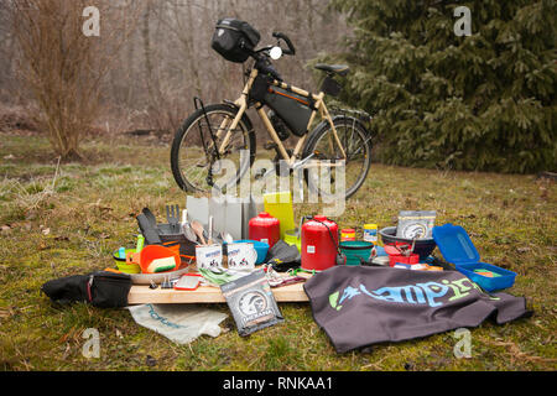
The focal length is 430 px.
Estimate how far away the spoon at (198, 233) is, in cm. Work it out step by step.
Opposite edges: (193, 220), (206, 244)
Physical size across the view ~ 16.6 cm
Apparent size = sqrt((206 - 193)**2 + (244 - 220)**2) = 27 px
Distance from the camera = focal length * physical size / apparent size = 430 * 16.6 / 27 = 264.4 cm
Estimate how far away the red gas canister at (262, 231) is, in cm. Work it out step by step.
Opposite edges: (270, 214), (270, 247)
Physical size across the view ~ 20.8 cm
Apparent size = 247 - 214 = 33 px
Distance from the camera = focal length * physical size / apparent size = 430 * 20.8 / 33 = 271.0 cm
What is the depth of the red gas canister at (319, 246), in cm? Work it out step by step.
Opposite edges: (318, 214), (318, 271)
Physical size across the view ~ 31.4 cm
Apparent size = 271 - 214 = 57 px
Distance from the camera = focal length * physical size / apparent size = 430 * 31.4 / 57 = 236.9 cm
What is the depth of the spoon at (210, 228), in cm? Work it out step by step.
Opposite edges: (211, 215), (209, 244)
Physical size across the view ~ 17.7 cm
Apparent size = sqrt((211 - 209)**2 + (244 - 215)**2) = 29 px
Distance from the camera = focal length * physical size / apparent size = 430 * 17.7 / 29 = 262.4 cm
